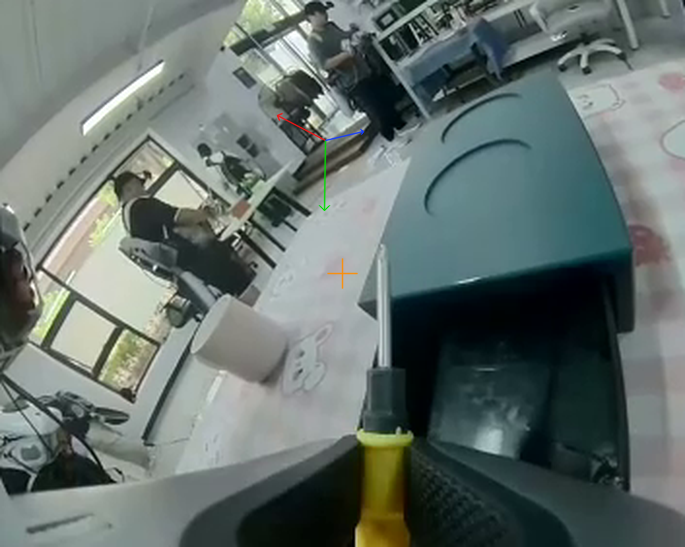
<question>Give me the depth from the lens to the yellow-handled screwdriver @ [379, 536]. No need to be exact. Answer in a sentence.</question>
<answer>Relative to the camera, the yellow-handled screwdriver @ [379, 536] sits at a depth of 0.08 meters.</answer>
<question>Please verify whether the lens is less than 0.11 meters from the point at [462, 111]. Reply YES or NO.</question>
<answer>NO</answer>
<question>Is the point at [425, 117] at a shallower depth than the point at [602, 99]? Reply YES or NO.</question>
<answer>NO</answer>
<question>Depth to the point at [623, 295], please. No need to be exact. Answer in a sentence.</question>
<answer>The range from the camera to the point at [623, 295] is 0.09 meters.</answer>
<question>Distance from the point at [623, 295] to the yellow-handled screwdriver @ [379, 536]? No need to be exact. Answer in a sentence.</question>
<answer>Measured in 3D, the distance from the yellow-handled screwdriver @ [379, 536] to the point at [623, 295] is 0.14 meters.</answer>
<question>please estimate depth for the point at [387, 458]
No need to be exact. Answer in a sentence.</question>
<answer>The picture puts the point at [387, 458] at a depth of 0.09 meters.</answer>
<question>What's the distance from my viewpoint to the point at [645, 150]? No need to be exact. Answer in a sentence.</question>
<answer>The z-distance from the camera to the point at [645, 150] is 0.15 meters.</answer>
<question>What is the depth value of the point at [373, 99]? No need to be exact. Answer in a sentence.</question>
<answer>The depth of the point at [373, 99] is 2.90 meters.</answer>
